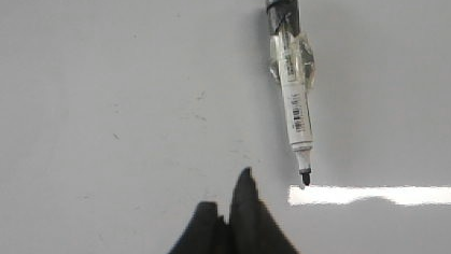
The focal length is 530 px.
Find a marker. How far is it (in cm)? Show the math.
Position in the image: (292, 78)
Endpoints: (276, 80), (312, 78)
Span in the image = sqrt((312 - 276)^2 + (80 - 78)^2) = 36 px
Physical span ≈ 2.4 cm
Depth = focal length * physical span / span in the image = 530 * 2.4 / 36 = 35.3 cm
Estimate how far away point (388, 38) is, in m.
0.353
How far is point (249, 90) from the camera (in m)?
0.354
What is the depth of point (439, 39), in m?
0.351
